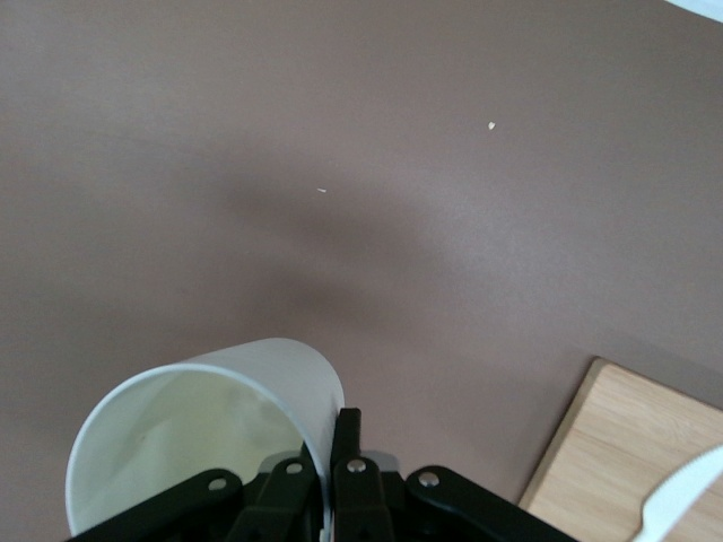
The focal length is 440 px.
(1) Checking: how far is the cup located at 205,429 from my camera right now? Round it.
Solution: 19 centimetres
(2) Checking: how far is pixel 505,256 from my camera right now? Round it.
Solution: 31 centimetres
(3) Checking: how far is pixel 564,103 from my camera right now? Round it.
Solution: 30 centimetres
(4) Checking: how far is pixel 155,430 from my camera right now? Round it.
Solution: 17 centimetres
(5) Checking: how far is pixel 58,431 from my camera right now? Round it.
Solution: 35 centimetres
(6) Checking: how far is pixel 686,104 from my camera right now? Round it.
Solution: 29 centimetres
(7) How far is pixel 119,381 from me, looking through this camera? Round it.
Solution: 34 centimetres
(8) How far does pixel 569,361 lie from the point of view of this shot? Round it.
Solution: 31 centimetres
